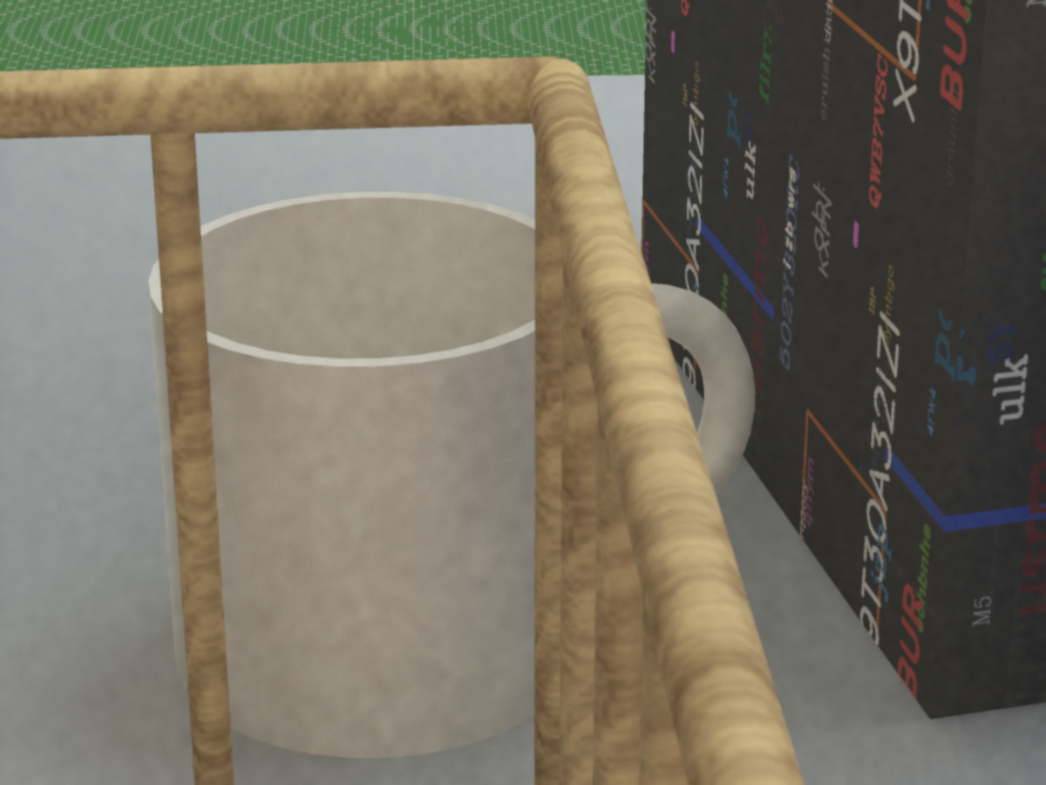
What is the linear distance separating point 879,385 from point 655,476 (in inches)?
9.12

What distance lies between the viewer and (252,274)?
1.675 ft

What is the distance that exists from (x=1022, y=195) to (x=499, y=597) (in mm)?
118

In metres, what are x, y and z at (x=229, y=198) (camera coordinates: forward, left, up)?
(0.727, 0.082, 0.054)

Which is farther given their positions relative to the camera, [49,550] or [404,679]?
[49,550]

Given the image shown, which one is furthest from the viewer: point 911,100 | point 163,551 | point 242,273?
point 163,551

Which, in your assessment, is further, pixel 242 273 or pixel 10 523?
pixel 10 523

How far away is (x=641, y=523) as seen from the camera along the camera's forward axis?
266mm

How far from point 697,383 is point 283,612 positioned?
17.3 centimetres

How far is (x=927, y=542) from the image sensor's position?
18.93 inches

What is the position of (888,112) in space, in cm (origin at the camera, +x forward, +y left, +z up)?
(47.6, -6.7, 5.1)

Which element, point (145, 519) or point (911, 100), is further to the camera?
point (145, 519)

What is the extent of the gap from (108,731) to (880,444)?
156mm

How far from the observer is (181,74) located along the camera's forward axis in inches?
15.12

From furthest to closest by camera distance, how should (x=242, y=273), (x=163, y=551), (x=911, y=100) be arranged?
(x=163, y=551), (x=242, y=273), (x=911, y=100)

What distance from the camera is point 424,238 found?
51.6 cm

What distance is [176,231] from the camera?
393 millimetres

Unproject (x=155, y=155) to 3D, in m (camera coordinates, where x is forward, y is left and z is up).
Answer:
(0.389, 0.055, 0.035)

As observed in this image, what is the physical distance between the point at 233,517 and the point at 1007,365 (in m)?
0.140

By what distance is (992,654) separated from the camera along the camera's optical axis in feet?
1.597

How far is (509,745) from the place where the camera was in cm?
48.3

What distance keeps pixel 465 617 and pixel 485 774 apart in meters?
0.029

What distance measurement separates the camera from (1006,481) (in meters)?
0.470
